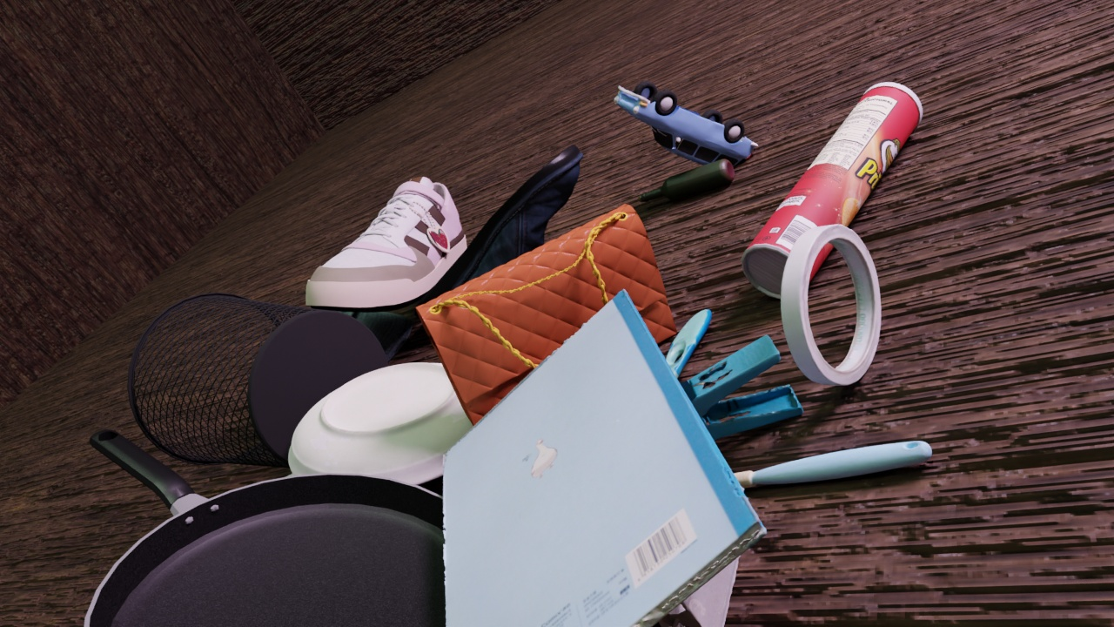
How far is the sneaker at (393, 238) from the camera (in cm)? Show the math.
Opposite edges: (442, 183), (319, 307)
True size parallel to the image plane ≈ 19.8 cm
Apparent size = sqrt((442 - 319)^2 + (307 - 183)^2) = 175 px
Focal length ≈ 800 px
Depth = focal length * true size / apparent size = 800 * 19.8 / 175 = 90.5 cm
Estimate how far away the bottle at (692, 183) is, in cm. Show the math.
Opposite edges: (639, 198), (734, 169)
True size parallel to the image plane ≈ 10.0 cm
Apparent size = sqrt((734 - 639)^2 + (198 - 169)^2) = 99 px
Depth = focal length * true size / apparent size = 800 * 10.0 / 99 = 80.8 cm
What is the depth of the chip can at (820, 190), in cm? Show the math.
Opposite edges: (909, 88), (758, 288)
True size parallel to the image plane ≈ 19.3 cm
Apparent size = sqrt((909 - 758)^2 + (288 - 88)^2) = 251 px
Depth = focal length * true size / apparent size = 800 * 19.3 / 251 = 61.5 cm
